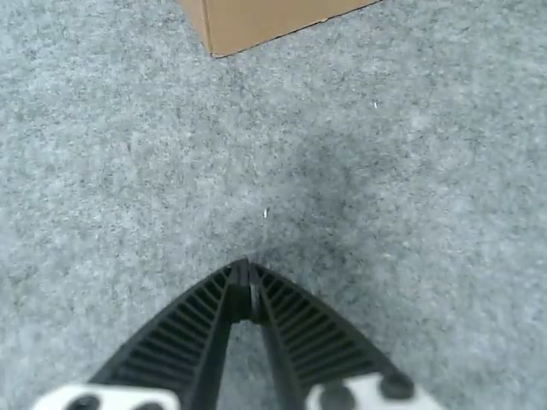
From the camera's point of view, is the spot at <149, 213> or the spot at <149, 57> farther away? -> the spot at <149, 57>
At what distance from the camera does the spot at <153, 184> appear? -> approx. 17.6 cm
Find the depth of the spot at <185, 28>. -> approx. 21.1 cm
